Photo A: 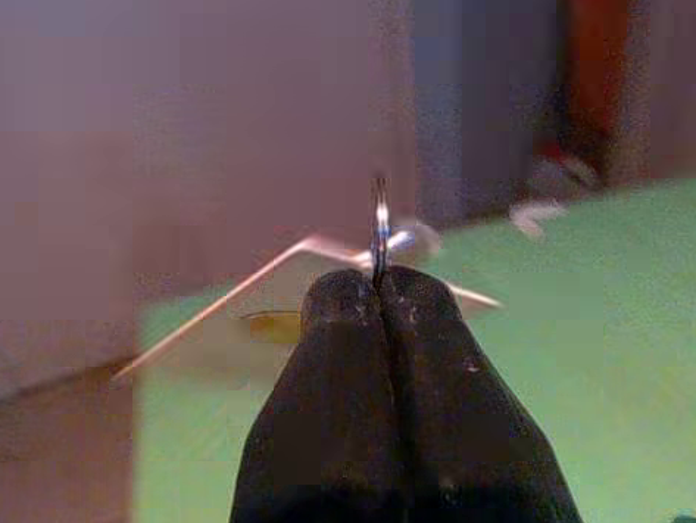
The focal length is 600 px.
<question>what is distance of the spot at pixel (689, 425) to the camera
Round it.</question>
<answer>38 centimetres</answer>
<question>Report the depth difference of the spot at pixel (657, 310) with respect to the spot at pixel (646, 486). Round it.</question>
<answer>12 centimetres</answer>
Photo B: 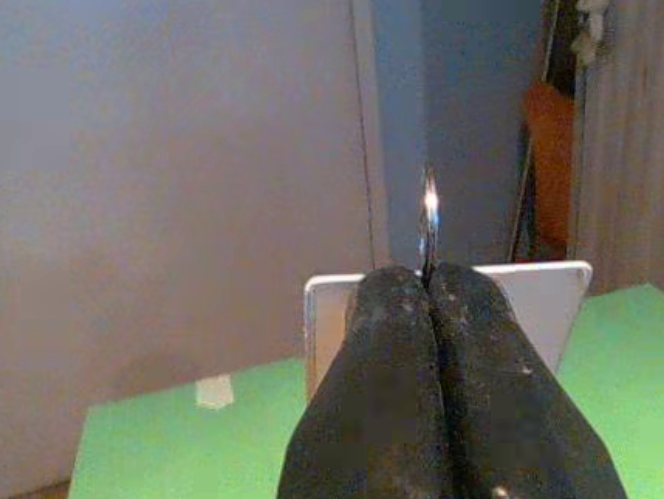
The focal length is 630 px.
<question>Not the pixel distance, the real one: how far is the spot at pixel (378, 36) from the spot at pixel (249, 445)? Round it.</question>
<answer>81 centimetres</answer>
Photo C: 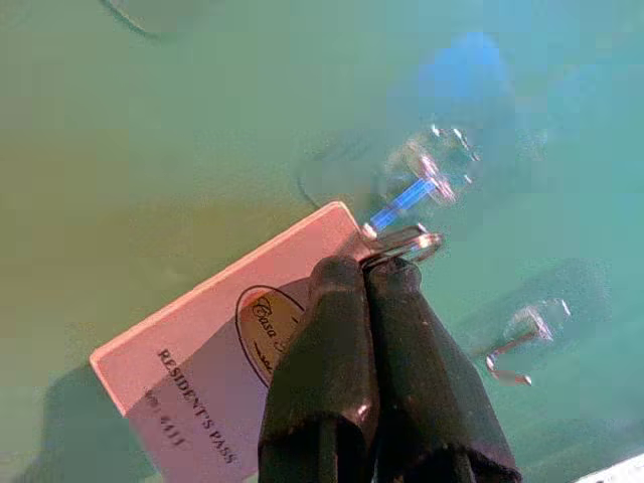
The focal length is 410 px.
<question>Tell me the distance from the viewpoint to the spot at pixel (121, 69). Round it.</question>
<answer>10 centimetres</answer>
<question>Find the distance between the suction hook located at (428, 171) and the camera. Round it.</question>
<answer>11 centimetres</answer>
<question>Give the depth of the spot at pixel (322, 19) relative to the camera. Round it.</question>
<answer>10 centimetres</answer>
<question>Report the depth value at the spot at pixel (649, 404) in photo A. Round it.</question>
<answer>39 centimetres</answer>
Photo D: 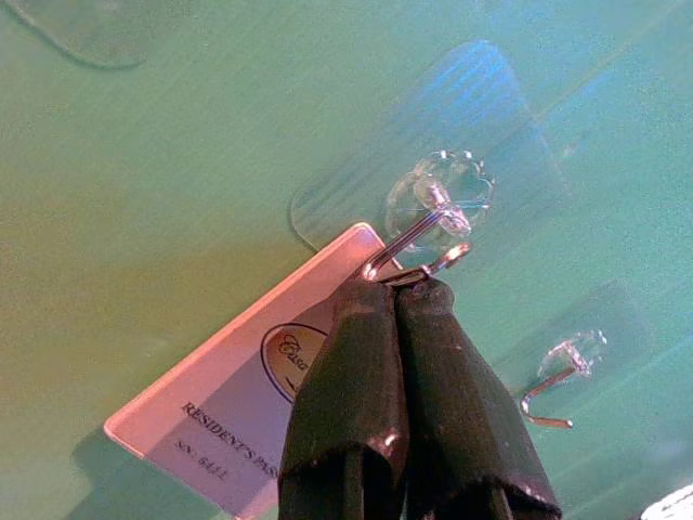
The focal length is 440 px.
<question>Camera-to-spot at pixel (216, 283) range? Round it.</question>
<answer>11 centimetres</answer>
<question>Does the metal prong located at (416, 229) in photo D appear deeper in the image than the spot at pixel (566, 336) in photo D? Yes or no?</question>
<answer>no</answer>
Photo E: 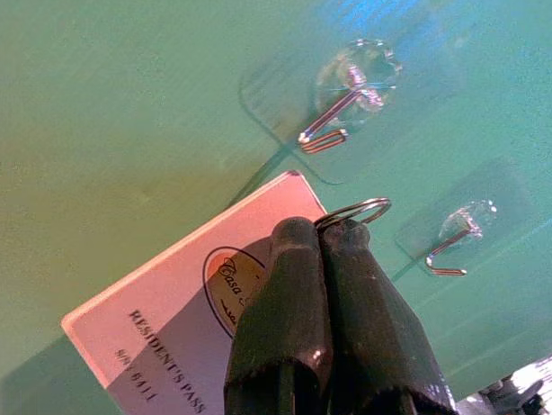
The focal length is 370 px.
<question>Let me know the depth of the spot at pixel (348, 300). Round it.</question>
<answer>7 centimetres</answer>
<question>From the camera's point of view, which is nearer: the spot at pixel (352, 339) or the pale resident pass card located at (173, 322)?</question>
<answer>the spot at pixel (352, 339)</answer>
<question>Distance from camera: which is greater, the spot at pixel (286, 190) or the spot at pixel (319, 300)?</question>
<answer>the spot at pixel (286, 190)</answer>
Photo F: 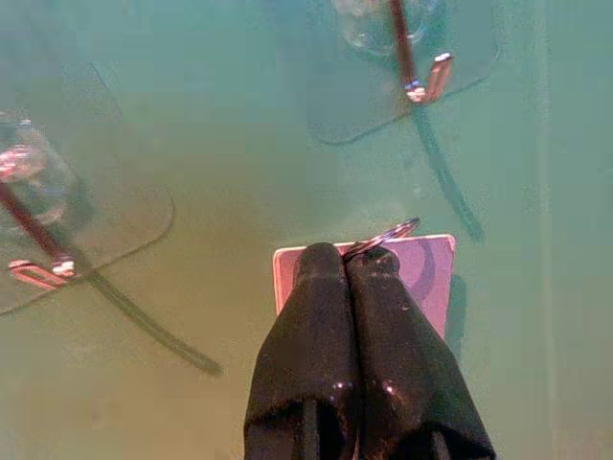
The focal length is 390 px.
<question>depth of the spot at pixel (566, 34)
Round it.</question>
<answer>11 centimetres</answer>
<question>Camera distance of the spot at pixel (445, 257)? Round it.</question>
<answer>13 centimetres</answer>
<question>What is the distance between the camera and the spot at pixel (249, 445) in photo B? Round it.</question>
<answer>51 centimetres</answer>
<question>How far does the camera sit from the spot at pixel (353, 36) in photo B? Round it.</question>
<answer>108 centimetres</answer>
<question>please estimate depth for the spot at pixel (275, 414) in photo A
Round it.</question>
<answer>7 centimetres</answer>
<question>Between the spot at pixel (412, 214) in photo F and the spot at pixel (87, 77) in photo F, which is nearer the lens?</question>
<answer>the spot at pixel (87, 77) in photo F</answer>
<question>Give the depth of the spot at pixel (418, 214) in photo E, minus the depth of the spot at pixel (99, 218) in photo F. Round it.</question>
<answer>6 centimetres</answer>
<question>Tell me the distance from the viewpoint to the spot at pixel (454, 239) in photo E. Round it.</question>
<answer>18 centimetres</answer>
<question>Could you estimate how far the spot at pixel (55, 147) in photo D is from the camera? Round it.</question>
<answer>9 centimetres</answer>
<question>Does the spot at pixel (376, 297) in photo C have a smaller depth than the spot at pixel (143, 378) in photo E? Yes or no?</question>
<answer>yes</answer>
